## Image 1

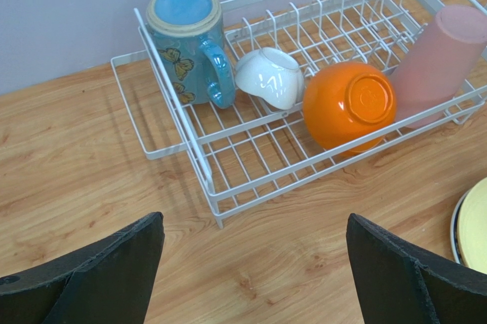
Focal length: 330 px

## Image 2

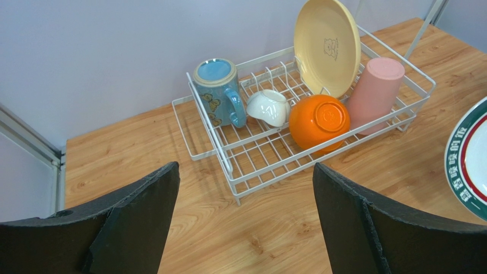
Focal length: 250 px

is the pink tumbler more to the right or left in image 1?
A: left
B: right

B

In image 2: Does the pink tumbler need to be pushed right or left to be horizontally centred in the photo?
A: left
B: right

A

